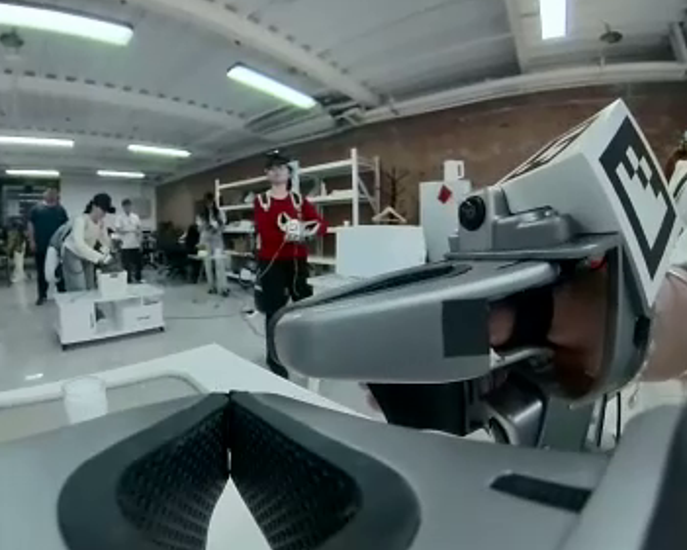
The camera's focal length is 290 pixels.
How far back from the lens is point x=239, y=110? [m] Close to 3.80 metres.
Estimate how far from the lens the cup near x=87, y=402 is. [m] 0.24 metres.
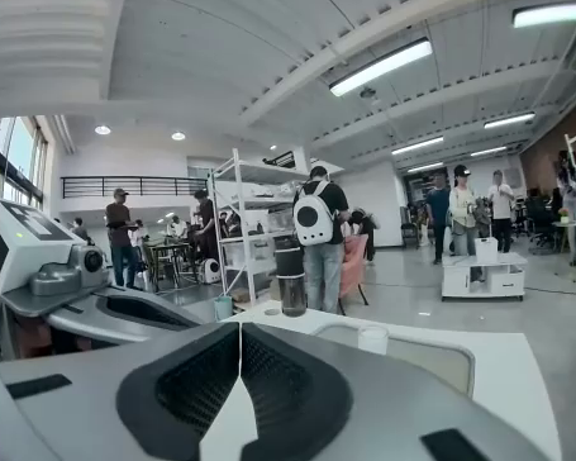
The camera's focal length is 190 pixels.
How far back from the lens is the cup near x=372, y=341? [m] Close to 0.31 metres.
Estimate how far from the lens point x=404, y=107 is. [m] 3.17 metres.
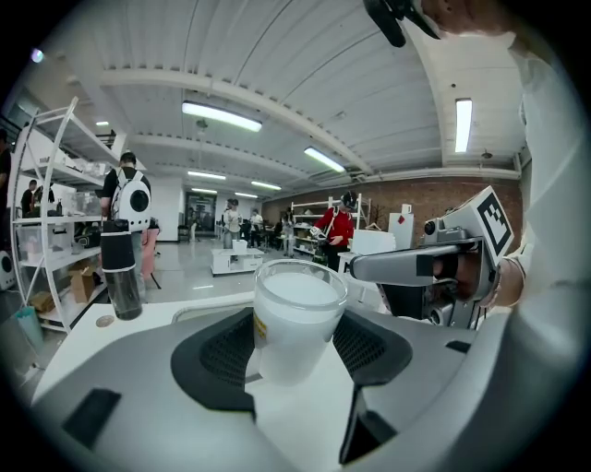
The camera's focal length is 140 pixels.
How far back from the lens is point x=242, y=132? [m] Close to 2.43 metres.
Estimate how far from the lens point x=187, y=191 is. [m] 4.96 metres.
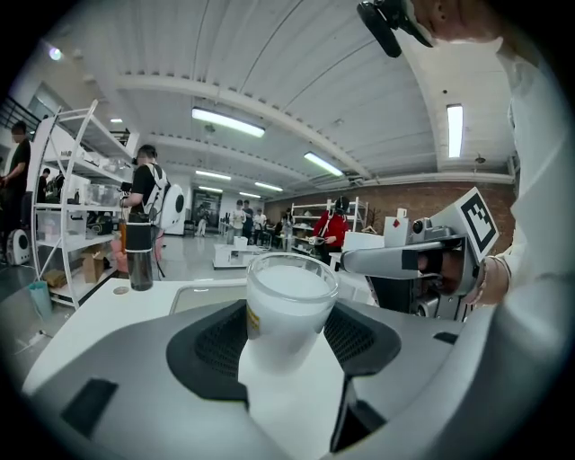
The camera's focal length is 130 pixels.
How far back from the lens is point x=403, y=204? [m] Close to 2.78 metres.
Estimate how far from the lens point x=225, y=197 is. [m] 5.67 metres.
